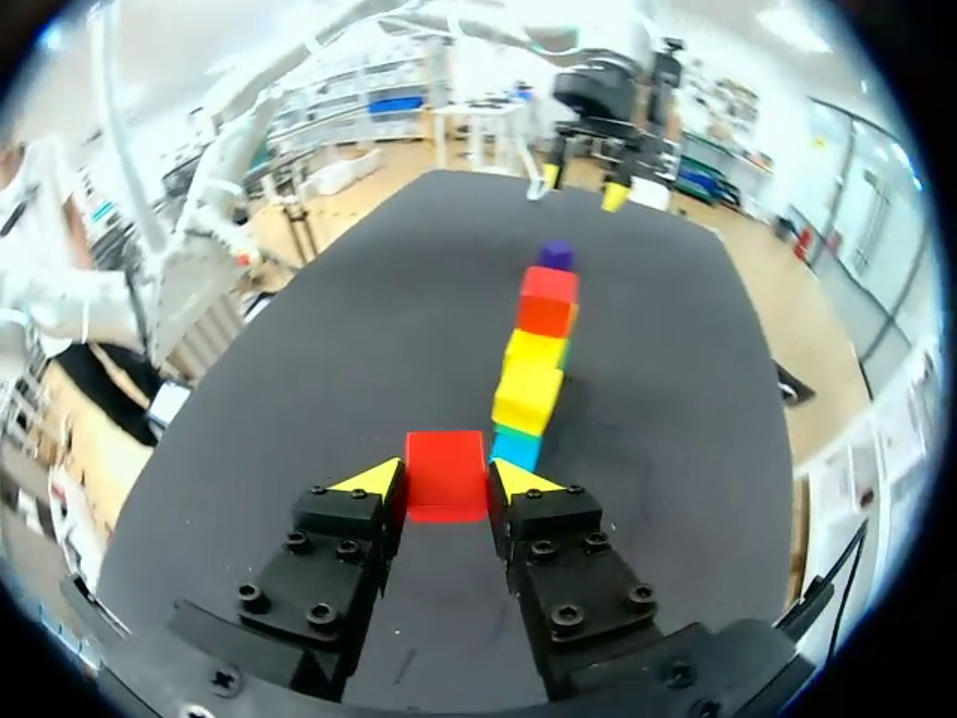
Operator: To touch the yellow cube at (527,395), would the camera have to travel farther than the small red plastic cube at (446,462) is from it?
(a) no
(b) yes
Robot: (b)
Operator: Moving straight at a fixed speed, which of the small red plastic cube at (446,462) or the purple cube at (557,255) would take the camera fewer seconds to touch?
(a) the small red plastic cube
(b) the purple cube
Robot: (a)
